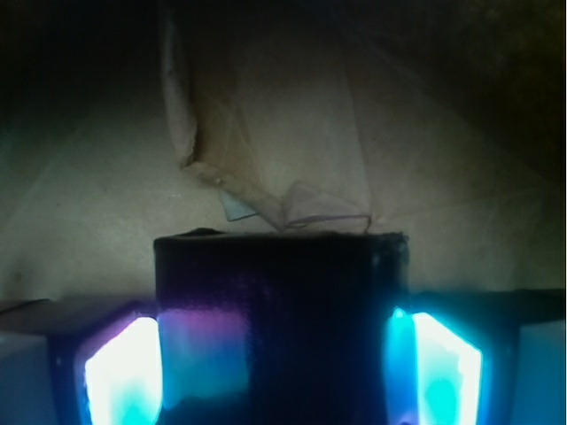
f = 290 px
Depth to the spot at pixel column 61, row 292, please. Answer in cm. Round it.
7
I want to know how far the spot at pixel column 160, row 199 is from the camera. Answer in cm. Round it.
7
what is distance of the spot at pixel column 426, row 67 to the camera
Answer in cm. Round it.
8
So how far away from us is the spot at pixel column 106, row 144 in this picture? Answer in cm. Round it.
7
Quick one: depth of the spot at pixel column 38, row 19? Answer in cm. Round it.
6
